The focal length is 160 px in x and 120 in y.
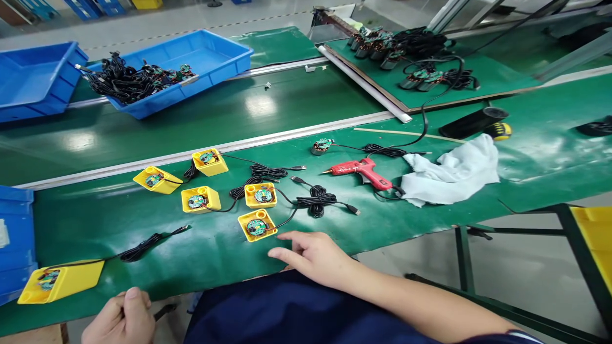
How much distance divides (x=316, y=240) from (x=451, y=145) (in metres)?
0.528

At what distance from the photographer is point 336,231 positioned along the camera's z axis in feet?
1.220

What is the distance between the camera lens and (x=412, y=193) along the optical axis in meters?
0.430

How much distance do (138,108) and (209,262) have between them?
0.634 meters

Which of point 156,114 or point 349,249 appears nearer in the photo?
point 349,249

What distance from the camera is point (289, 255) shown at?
0.242 m

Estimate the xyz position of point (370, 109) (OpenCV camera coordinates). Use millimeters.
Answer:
(211, -295, 656)

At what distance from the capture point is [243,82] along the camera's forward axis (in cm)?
57.7

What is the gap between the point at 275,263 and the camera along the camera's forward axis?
307mm

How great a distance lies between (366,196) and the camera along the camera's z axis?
0.431 m

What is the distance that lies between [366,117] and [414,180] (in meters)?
0.288

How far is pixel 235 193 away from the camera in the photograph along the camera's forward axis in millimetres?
341

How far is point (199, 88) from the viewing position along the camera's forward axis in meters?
0.480

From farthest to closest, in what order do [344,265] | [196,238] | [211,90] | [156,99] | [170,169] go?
[211,90] → [156,99] → [170,169] → [196,238] → [344,265]

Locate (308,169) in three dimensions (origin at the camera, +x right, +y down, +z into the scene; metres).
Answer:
(0.001, -0.007, 0.436)

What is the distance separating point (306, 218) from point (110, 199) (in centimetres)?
51.1

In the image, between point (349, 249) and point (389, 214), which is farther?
point (389, 214)

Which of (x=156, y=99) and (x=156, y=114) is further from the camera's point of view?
(x=156, y=114)

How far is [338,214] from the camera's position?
1.283 feet

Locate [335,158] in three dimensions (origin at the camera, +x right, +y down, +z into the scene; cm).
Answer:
(7.3, -4.9, 47.0)

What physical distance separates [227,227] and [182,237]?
0.106m

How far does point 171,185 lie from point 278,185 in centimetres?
26.7

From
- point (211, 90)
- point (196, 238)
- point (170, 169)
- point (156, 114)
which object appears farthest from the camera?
point (211, 90)
